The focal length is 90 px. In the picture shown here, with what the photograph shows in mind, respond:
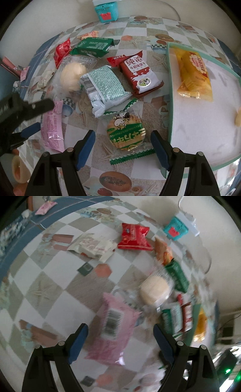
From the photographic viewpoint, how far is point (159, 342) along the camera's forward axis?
3.51 inches

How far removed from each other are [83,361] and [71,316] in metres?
0.078

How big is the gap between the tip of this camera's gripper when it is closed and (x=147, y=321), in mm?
67

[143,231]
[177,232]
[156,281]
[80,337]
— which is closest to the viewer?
[80,337]

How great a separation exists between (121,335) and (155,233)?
0.332m

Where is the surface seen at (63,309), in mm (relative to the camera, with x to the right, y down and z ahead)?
(-90, 15, 127)

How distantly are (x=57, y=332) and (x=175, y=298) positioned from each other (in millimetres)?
267

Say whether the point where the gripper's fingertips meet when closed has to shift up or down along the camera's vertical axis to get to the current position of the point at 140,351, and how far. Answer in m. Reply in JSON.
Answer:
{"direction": "down", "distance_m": 0.065}

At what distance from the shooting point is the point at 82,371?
114 millimetres

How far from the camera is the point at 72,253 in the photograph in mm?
145

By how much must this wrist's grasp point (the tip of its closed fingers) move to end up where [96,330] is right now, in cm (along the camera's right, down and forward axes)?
(-3.8, 1.4, 0.8)

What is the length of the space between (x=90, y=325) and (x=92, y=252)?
0.122m

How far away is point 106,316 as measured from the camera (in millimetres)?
111

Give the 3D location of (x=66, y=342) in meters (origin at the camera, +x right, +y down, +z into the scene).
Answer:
(-0.050, 0.040, 0.070)

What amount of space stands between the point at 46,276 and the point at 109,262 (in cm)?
12.3

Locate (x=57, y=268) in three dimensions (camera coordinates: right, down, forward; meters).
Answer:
(-0.113, -0.055, 0.132)

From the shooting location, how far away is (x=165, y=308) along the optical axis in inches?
6.11

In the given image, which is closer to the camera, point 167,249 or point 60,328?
point 60,328

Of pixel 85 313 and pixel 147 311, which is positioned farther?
pixel 147 311

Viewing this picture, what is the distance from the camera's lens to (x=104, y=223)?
0.597ft

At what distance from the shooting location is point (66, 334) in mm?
121

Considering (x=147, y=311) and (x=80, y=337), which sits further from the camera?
(x=147, y=311)

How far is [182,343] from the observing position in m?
0.066

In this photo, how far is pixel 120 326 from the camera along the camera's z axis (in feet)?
0.374

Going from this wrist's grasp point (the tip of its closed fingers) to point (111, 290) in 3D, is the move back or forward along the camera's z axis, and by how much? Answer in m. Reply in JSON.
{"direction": "forward", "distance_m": 0.027}

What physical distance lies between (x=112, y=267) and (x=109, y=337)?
0.122 meters

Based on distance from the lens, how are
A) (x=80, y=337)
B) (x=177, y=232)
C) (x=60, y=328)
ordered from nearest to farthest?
1. (x=80, y=337)
2. (x=60, y=328)
3. (x=177, y=232)
